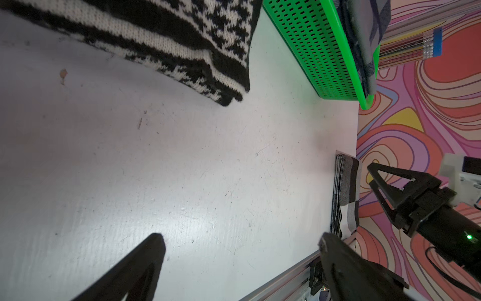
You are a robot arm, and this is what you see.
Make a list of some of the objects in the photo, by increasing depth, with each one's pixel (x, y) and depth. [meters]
black and white knit scarf: [204, 45]; 0.140 m
gray plaid cloth: [364, 23]; 0.245 m
green plastic basket: [313, 30]; 0.253 m
gray plaid cloth: [344, 221]; 0.496 m

